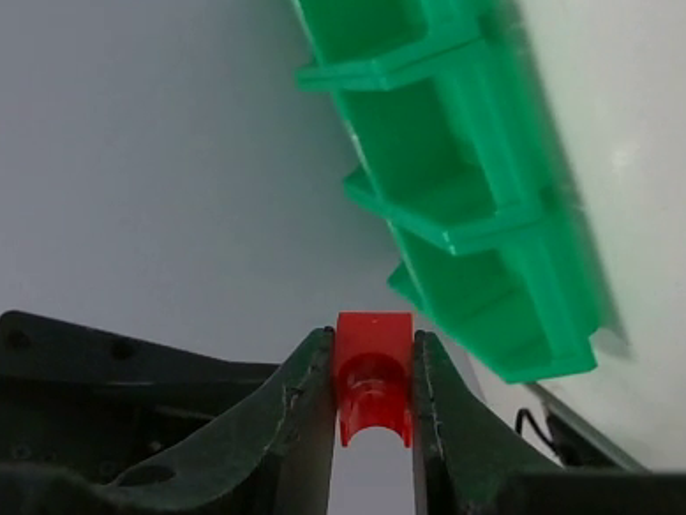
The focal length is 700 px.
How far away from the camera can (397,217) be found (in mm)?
565

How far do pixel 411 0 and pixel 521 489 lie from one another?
53.9 cm

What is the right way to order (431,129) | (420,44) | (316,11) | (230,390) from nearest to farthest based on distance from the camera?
(230,390) < (420,44) < (316,11) < (431,129)

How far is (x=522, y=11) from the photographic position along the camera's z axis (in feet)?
1.287

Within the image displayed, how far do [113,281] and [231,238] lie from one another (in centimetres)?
12.8

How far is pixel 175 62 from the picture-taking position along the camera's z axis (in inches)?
27.69

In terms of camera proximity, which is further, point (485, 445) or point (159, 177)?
point (159, 177)

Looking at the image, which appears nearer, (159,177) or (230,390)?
(230,390)

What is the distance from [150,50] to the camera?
0.695 metres

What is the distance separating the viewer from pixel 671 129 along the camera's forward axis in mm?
318

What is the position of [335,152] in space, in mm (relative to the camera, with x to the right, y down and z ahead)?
(-7, -115, 764)

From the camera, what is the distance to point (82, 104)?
693 millimetres

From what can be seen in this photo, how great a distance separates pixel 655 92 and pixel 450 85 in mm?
237

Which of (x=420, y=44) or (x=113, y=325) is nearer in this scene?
(x=420, y=44)

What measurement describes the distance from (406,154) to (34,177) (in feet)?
1.229

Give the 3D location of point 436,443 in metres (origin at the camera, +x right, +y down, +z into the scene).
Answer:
(0.011, 0.023, 0.084)

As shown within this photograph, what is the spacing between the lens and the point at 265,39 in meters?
0.718

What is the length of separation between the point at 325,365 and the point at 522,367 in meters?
0.410

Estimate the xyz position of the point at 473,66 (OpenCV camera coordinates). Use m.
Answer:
(0.078, -0.114, 0.406)

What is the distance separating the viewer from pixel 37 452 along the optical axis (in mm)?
227

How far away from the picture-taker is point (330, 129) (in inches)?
29.76

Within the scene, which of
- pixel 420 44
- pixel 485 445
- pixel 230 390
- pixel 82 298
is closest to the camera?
pixel 485 445

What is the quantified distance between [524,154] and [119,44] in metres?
0.443
